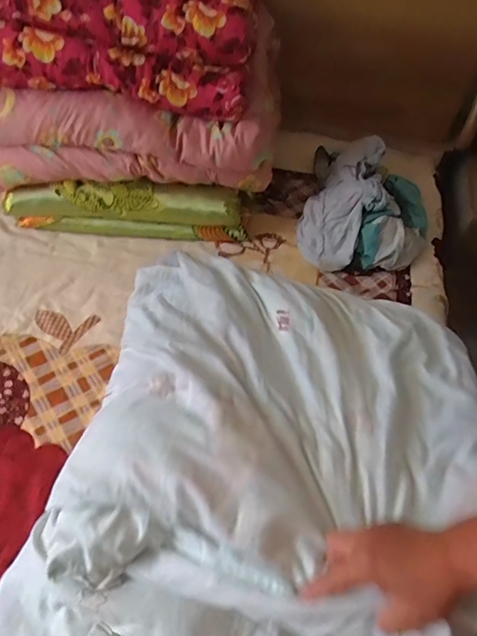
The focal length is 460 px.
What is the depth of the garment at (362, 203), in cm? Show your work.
Endpoints: (364, 137), (364, 272)
Real span ~ 28.7 cm
Apparent span = 272 - 137 = 135 px
Depth = focal length * real span / apparent span = 460 * 28.7 / 135 = 97.8 cm
